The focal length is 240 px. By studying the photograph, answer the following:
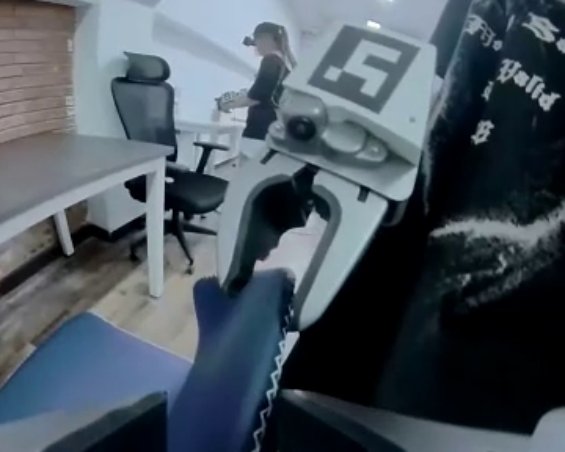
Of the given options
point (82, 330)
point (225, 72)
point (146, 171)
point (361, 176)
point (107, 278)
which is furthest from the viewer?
point (225, 72)

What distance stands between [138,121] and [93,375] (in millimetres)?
1204

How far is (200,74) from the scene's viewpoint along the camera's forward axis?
2054mm

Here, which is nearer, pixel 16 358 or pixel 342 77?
pixel 342 77

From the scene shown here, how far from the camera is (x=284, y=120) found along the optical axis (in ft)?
0.499

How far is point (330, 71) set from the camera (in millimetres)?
145

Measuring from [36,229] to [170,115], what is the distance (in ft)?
3.379

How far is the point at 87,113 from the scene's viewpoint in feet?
3.124

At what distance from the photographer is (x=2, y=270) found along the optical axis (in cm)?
63.8

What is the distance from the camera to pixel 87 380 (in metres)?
0.322

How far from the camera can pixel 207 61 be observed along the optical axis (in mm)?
2113

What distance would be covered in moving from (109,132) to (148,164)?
68.0 cm

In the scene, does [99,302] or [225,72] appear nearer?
[99,302]

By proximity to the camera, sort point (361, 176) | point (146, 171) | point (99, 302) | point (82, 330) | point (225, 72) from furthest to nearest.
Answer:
point (225, 72), point (99, 302), point (146, 171), point (82, 330), point (361, 176)

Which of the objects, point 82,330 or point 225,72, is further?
point 225,72

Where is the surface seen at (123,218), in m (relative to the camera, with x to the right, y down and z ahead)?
(-1.021, -0.088, 1.329)

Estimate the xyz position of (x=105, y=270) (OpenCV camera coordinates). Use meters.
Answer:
(-0.975, 0.216, 1.061)

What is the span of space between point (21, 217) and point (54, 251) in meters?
1.079

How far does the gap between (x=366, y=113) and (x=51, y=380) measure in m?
0.669

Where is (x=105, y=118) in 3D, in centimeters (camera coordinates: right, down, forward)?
(-86.5, -61.6, 100.0)

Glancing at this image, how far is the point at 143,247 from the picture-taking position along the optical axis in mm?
1287

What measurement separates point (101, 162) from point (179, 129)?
1247 mm

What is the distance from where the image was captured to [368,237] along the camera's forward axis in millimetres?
139
